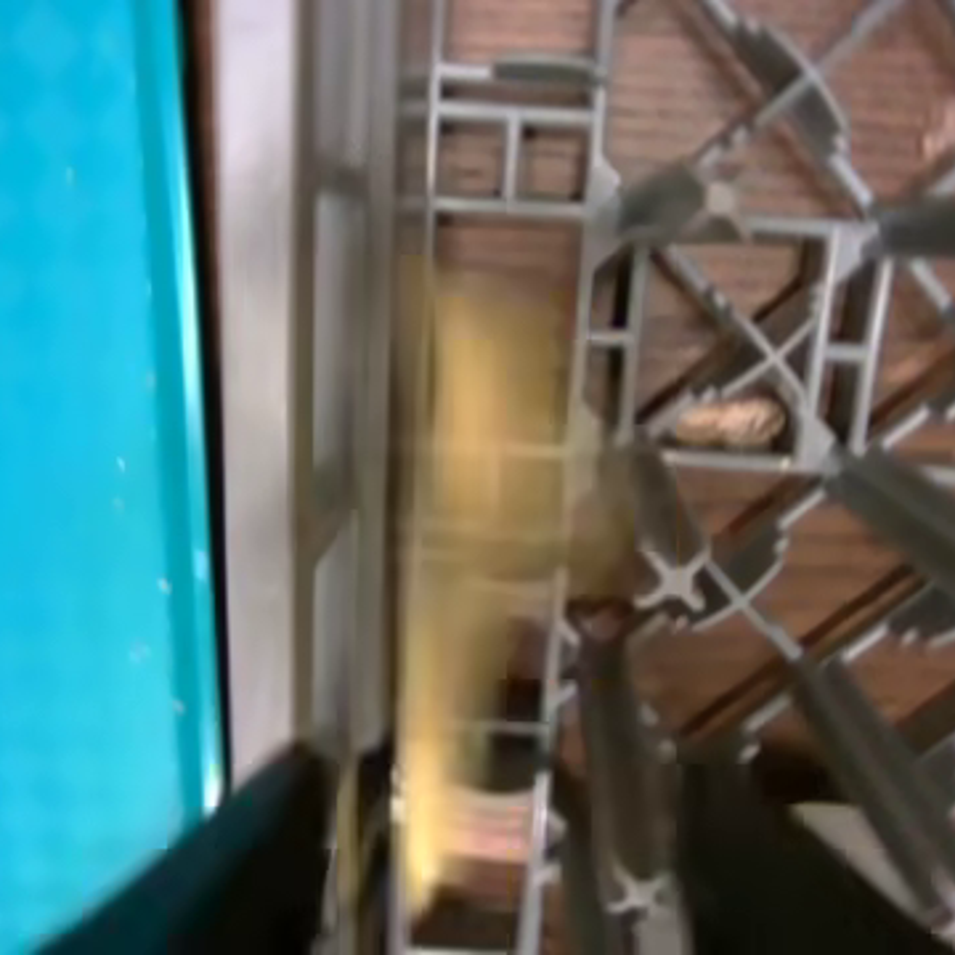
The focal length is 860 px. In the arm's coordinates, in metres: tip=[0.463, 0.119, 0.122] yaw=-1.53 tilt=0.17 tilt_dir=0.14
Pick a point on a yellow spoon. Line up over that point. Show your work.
Yellow spoon: pixel (484, 531)
Where the gripper would land: (508, 497)
Offset right in the image ≈ -0.005 m
Offset up in the image ≈ -0.009 m
Image right, in the arm's axes = (cos(yaw), sin(yaw)) = (cos(-1.53), sin(-1.53)) = (0.041, -0.999)
Image up, in the arm's axes = (-sin(yaw), cos(yaw)) = (0.999, 0.041)
Move = offset right · image right + offset up · image up = -0.005 · (0.041, -0.999) + (-0.009) · (0.999, 0.041) = (-0.009, 0.005) m
New position = tip + move = (0.463, 0.119) + (-0.009, 0.005) = (0.454, 0.124) m
Distance to move = √((-0.009)² + 0.005²) = 0.010 m
Lined up to begin with (within 0.02 m)? 0.010 < 0.02, so yes
